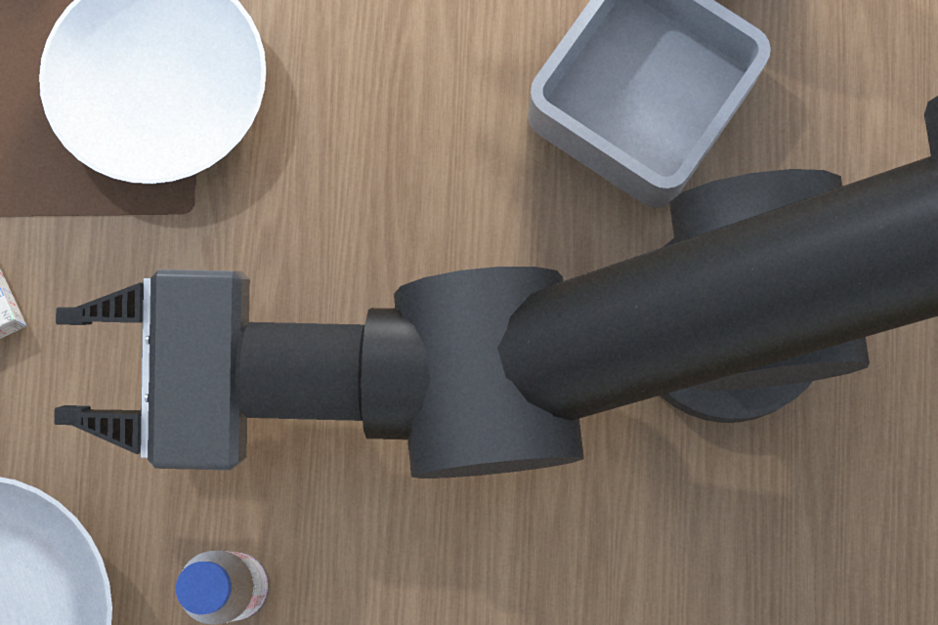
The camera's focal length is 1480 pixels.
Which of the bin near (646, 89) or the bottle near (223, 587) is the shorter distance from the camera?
the bottle
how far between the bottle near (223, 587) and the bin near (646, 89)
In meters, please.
0.45 m
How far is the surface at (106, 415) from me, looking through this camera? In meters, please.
0.87 m
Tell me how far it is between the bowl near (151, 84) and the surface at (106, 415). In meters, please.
0.27 m
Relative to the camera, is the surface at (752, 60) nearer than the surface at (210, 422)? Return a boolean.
false
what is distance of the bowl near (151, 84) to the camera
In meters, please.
1.03 m
